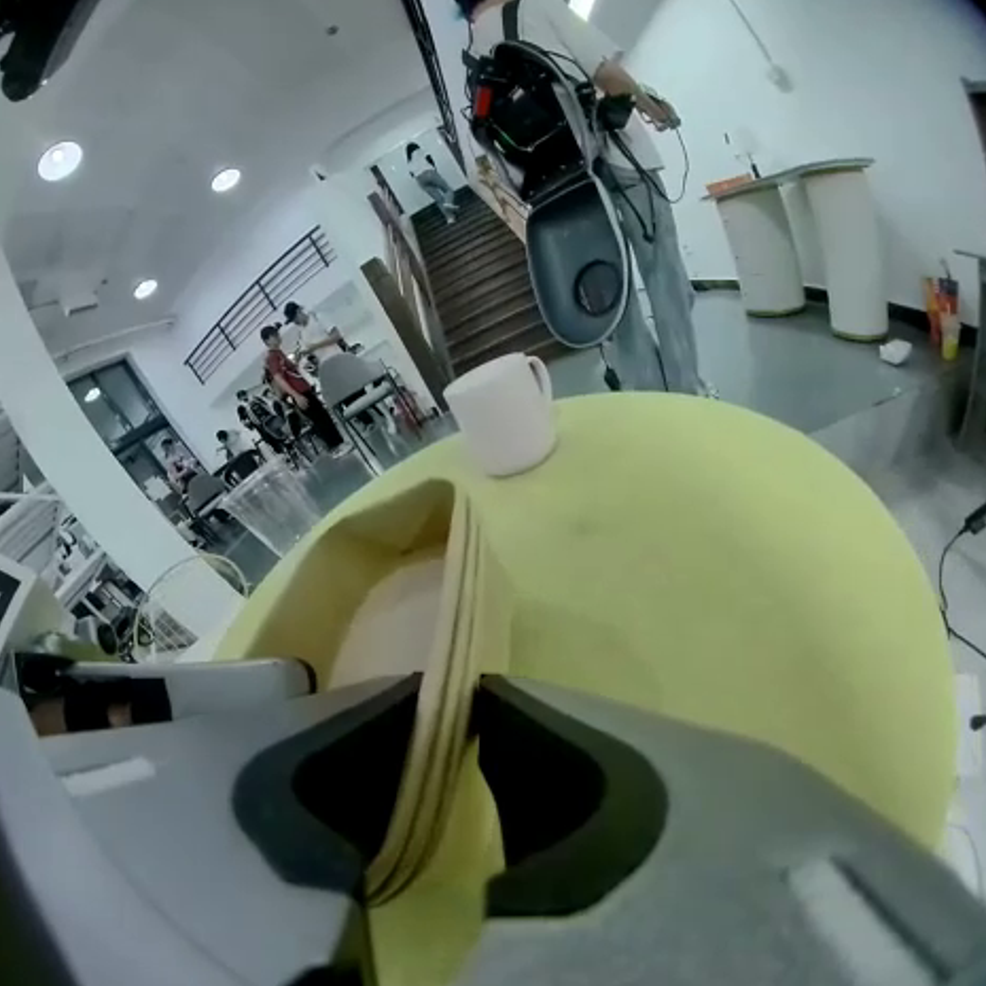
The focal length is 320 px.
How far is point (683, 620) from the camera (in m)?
0.121
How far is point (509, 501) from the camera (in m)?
0.266
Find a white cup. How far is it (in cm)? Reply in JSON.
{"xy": [499, 403], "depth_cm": 25.6}
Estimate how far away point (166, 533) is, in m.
1.166
